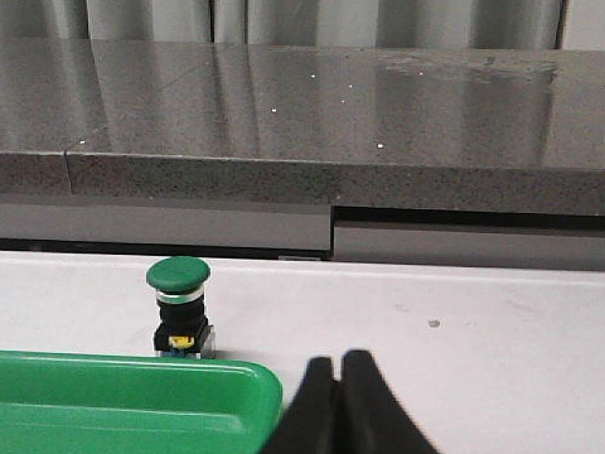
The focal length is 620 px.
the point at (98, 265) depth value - 56.0cm
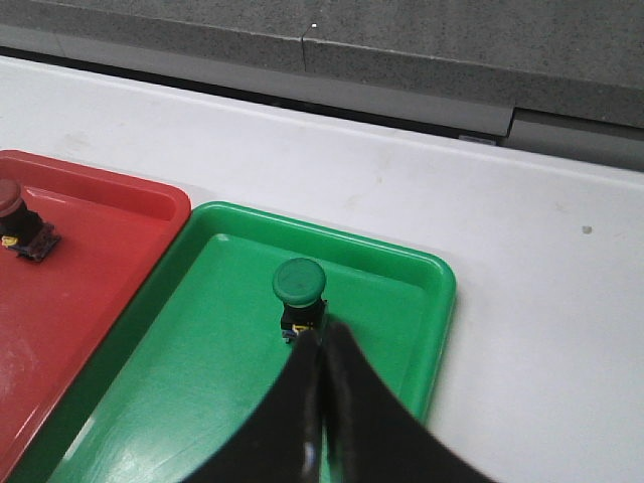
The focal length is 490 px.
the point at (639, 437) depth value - 34.2cm
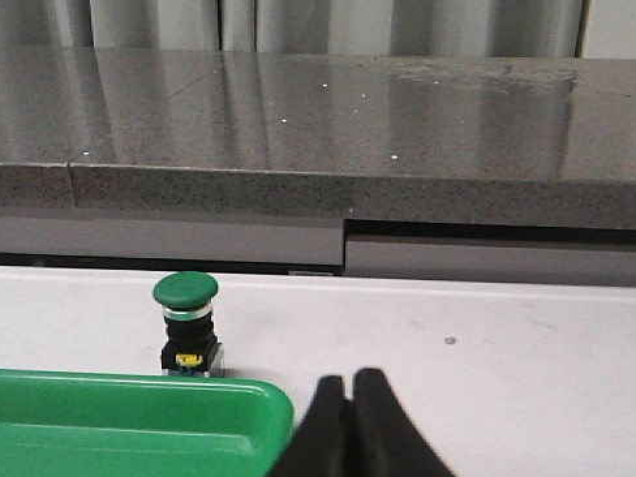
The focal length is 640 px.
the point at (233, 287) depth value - 54.2cm
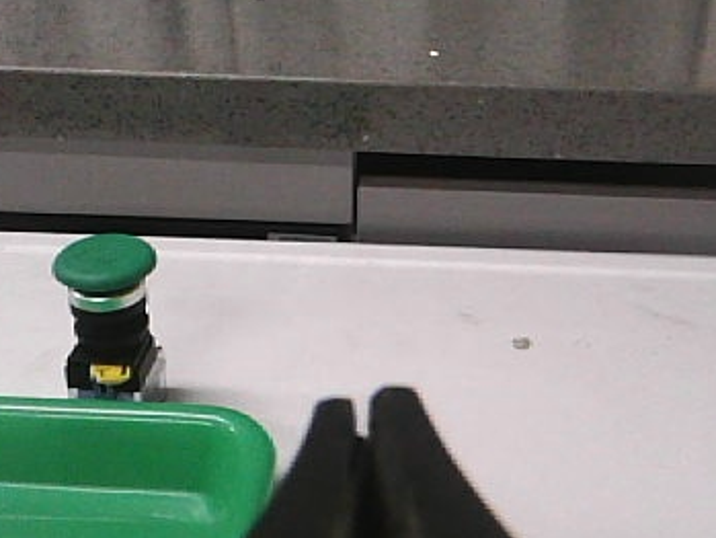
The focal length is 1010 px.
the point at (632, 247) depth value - 55.7cm
